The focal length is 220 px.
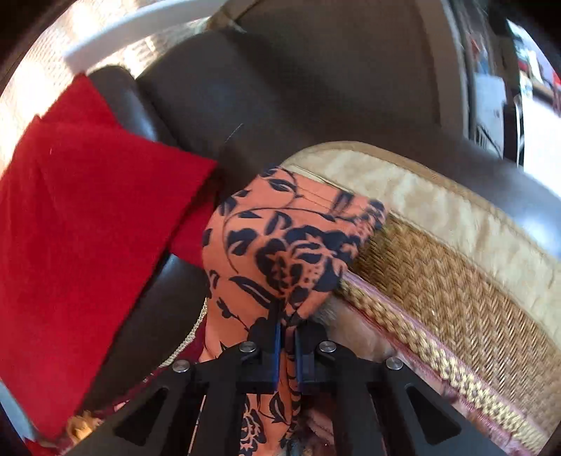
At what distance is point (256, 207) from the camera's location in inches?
4.40

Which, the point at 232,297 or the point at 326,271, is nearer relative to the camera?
the point at 326,271

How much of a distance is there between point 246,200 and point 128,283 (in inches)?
5.76

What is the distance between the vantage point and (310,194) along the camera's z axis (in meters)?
0.118

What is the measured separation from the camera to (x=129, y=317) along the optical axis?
0.534 feet

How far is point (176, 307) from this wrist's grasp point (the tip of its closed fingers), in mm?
110

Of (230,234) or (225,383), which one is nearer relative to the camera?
(225,383)

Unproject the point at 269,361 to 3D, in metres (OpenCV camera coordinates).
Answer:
(-0.006, 0.043, 0.072)

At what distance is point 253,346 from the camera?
0.077 m

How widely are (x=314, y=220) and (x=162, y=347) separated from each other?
0.192m

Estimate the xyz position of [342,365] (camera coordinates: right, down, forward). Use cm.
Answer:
(2.1, 4.3, 6.7)

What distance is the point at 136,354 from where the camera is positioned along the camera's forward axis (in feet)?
0.547

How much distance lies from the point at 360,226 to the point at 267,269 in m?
0.051

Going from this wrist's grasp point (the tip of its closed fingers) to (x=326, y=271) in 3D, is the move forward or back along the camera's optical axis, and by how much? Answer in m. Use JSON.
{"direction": "back", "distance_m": 0.037}

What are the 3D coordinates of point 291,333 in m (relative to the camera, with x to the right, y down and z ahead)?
(0.003, 0.041, 0.094)

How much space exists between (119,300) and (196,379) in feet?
0.526

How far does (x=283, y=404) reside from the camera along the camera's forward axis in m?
0.089

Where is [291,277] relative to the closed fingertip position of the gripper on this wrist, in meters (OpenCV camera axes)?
(0.002, -0.022, -0.033)

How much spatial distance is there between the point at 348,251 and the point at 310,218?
0.025 metres

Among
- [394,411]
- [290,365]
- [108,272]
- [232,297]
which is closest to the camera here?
[394,411]

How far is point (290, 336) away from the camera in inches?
3.69

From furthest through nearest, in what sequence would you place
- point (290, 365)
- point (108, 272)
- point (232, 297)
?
point (108, 272)
point (232, 297)
point (290, 365)

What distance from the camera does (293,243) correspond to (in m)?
0.098

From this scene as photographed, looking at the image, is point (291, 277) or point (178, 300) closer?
point (291, 277)

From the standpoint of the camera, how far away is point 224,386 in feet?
0.190

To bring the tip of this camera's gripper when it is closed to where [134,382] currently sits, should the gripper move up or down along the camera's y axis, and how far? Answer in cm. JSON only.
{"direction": "down", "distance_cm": 12.3}

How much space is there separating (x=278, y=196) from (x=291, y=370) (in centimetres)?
9.0
